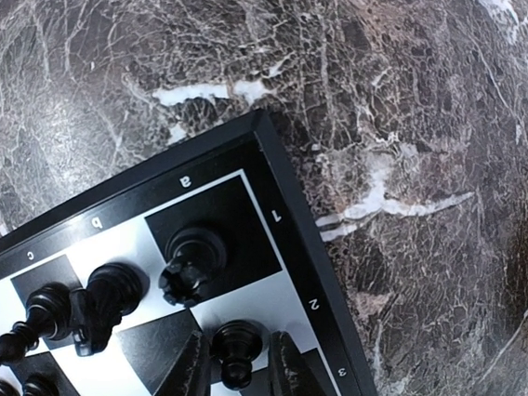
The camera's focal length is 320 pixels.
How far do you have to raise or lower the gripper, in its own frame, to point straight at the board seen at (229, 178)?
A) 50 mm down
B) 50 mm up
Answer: B)
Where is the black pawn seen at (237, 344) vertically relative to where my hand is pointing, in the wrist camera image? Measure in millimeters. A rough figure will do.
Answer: 4 mm up
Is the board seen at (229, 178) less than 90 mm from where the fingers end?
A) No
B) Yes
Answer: B)
